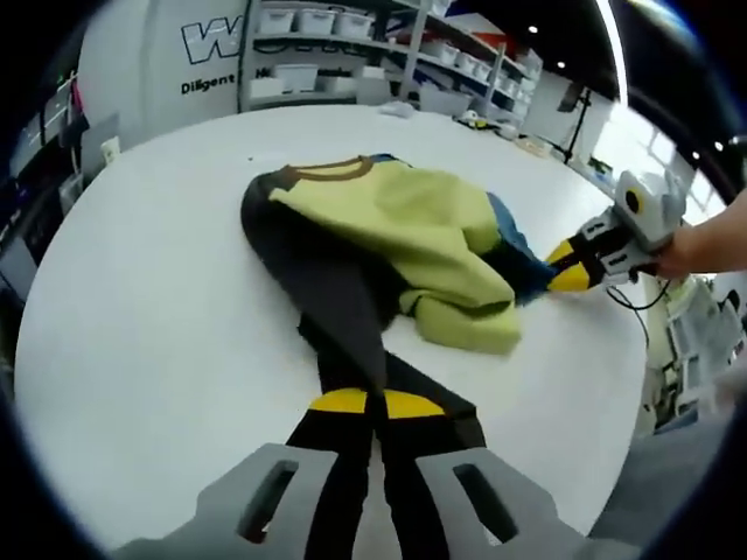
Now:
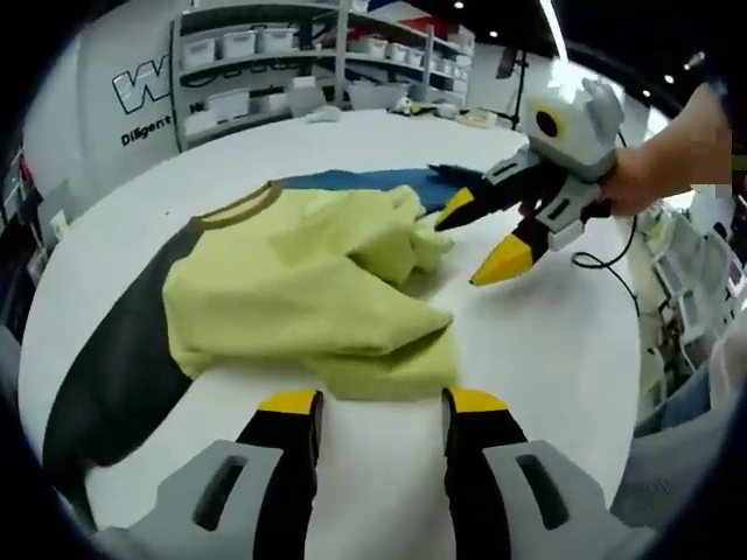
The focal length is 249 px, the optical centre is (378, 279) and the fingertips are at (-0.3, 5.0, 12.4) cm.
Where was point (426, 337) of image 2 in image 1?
[500, 304]
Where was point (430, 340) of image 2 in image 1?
[501, 307]
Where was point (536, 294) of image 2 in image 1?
[580, 307]
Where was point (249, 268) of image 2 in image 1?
[357, 219]
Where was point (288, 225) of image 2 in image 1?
[389, 193]
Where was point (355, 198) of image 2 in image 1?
[455, 184]
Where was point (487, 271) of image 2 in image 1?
[558, 281]
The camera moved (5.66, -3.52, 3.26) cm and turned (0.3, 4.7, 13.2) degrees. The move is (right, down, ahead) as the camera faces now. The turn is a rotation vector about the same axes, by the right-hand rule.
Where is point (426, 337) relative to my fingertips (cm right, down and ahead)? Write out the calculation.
In image 1: (500, 304)
Lens distortion: too large to triangulate
Depth ≈ 13.8 cm
Right of the camera ≈ 2.8 cm
Down from the camera ≈ 3.4 cm
Offset = (right, down, depth) − fingertips = (2.8, 3.4, 13.8) − (-0.3, 5.0, 12.4) = (3.1, -1.6, 1.4) cm
Would the fingertips close on that exact spot? maybe
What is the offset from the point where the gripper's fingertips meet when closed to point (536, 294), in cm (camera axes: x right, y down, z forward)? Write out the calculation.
In image 1: (580, 307)
Lens distortion: too large to triangulate
Depth ≈ 19.6 cm
Right of the camera ≈ 14.7 cm
Down from the camera ≈ 1.4 cm
Offset = (right, down, depth) − fingertips = (14.7, 1.4, 19.6) − (-0.3, 5.0, 12.4) = (15.0, -3.6, 7.2) cm
Would the fingertips close on that exact spot? no
